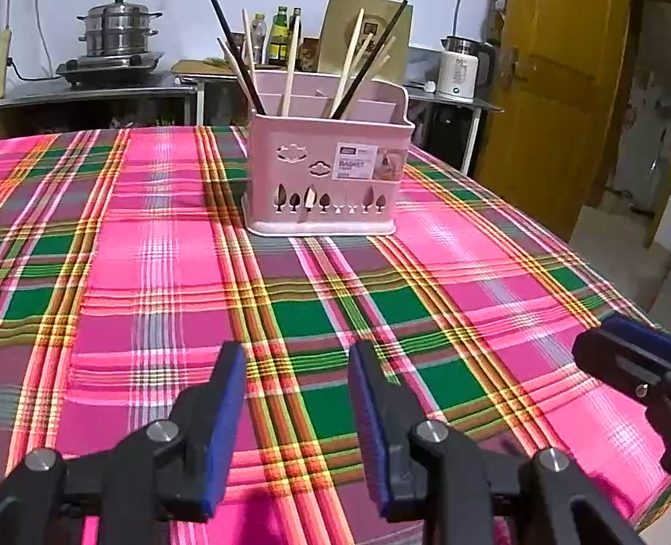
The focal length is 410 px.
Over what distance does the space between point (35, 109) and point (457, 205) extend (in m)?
1.424

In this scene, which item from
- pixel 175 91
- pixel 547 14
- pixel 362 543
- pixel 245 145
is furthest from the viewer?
pixel 547 14

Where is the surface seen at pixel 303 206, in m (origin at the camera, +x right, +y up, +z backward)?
(-0.028, 0.060, -0.370)

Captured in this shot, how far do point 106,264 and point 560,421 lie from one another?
1.146 ft

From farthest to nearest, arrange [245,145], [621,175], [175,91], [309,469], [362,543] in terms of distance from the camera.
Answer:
[621,175] > [175,91] > [245,145] > [309,469] > [362,543]

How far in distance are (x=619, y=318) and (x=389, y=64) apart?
1.303 metres

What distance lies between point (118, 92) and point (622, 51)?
90.00 inches

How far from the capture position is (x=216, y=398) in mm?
95

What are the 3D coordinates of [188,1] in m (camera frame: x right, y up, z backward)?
(-0.566, 1.081, -1.311)

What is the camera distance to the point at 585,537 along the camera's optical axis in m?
0.052

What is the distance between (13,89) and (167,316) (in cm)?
141.0

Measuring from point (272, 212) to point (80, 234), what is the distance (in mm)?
179

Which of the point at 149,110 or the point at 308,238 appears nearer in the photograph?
the point at 308,238

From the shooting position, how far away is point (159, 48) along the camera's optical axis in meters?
1.381

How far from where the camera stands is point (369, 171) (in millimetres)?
366

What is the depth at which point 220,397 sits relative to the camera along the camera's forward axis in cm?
9.6

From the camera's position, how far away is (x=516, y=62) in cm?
140.1

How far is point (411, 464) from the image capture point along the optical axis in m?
0.073

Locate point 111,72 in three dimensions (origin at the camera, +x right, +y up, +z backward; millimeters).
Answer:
(-685, 616, -1030)

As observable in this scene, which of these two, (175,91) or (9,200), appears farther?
(175,91)

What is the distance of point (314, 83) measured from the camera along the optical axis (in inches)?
15.47

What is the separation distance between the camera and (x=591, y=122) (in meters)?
1.697

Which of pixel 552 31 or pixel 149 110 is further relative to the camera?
pixel 552 31
